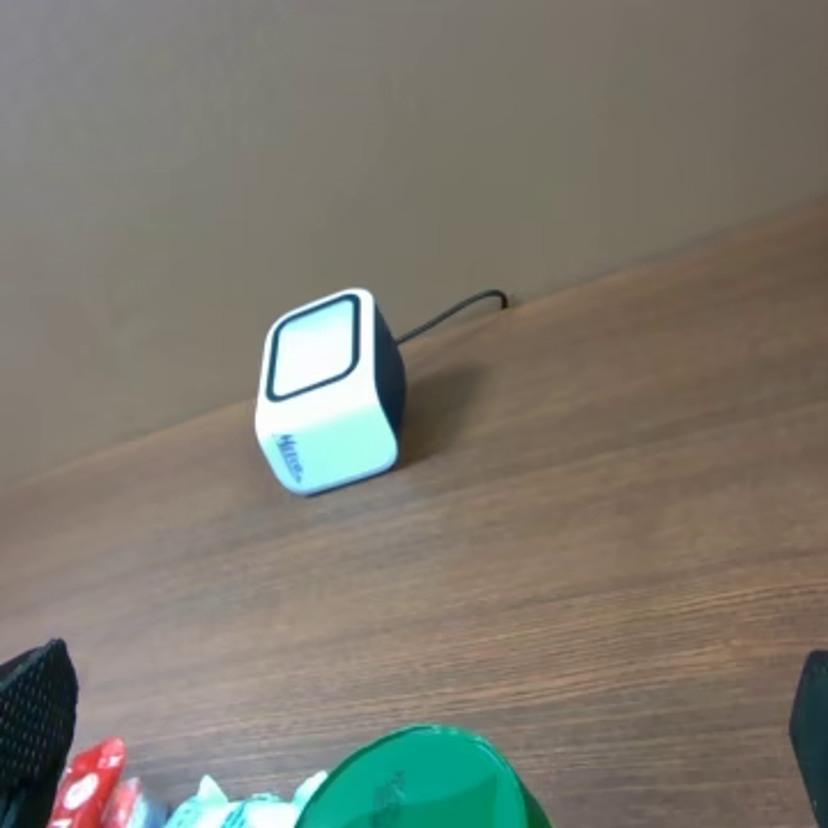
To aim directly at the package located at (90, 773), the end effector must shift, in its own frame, down.
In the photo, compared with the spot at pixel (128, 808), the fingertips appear higher.
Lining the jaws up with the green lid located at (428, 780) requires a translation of 0.2cm left and 9.1cm down.
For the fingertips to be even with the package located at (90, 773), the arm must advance 14.0cm.
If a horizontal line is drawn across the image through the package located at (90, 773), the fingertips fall above it.
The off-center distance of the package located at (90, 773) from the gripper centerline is 14.1cm left.
